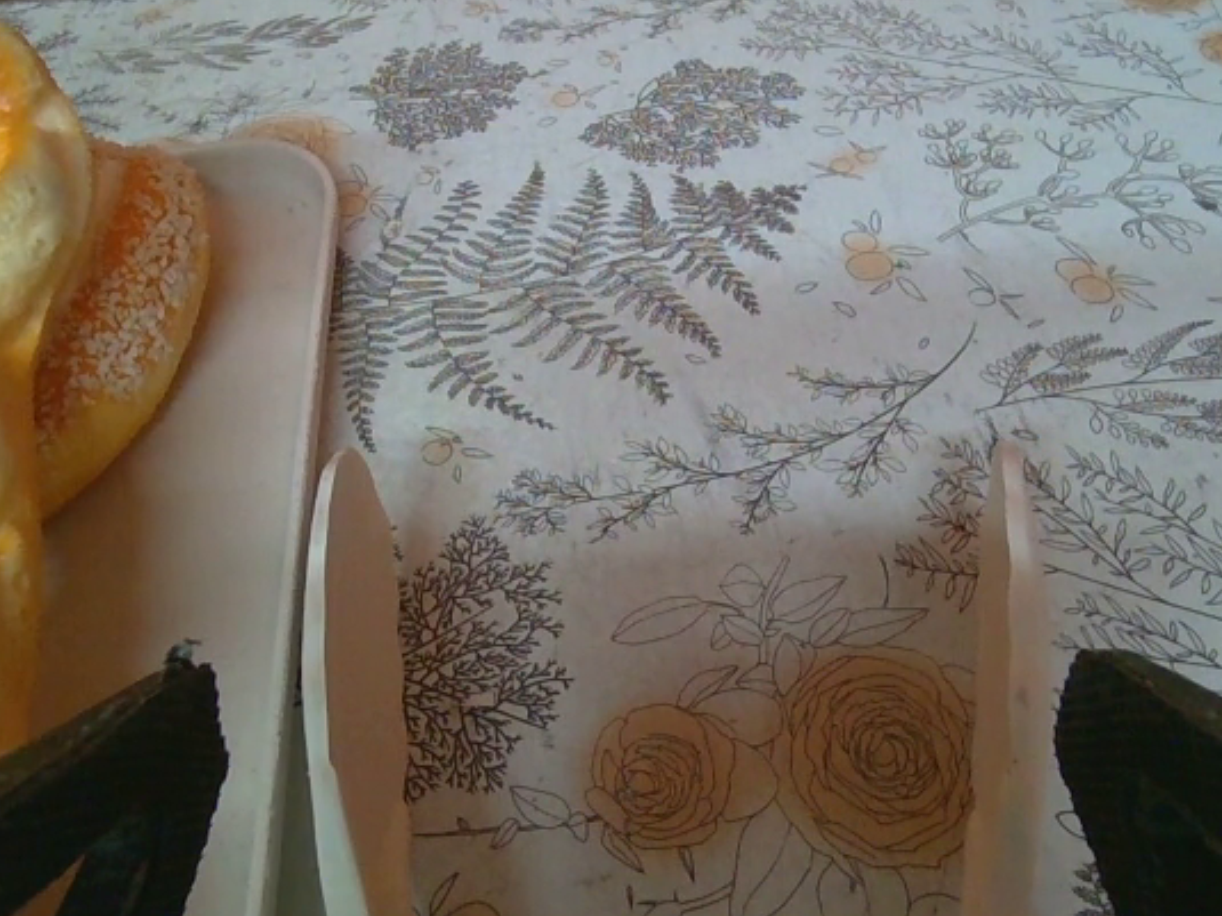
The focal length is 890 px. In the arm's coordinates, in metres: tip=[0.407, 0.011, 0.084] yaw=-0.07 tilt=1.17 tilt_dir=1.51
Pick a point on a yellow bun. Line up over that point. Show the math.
Yellow bun: at (122, 334)
Where the gripper would land: (659, 872)
Offset right in the image ≈ -0.111 m
Offset up in the image ≈ 0.096 m
Image right, in the arm's axes = (cos(yaw), sin(yaw)) = (cos(-0.07), sin(-0.07)) = (0.998, -0.070)
Image up, in the arm's axes = (-sin(yaw), cos(yaw)) = (0.070, 0.998)
Move = offset right × image right + offset up × image up = -0.111 × (0.998, -0.070) + 0.096 × (0.070, 0.998) = (-0.104, 0.104) m
Target = tip + move = (0.407, 0.011) + (-0.104, 0.104) = (0.303, 0.115) m
Distance to move = √((-0.104)² + 0.104²) = 0.147 m
Lined up already (within 0.02 m)? 0.147 ≥ 0.02, so no
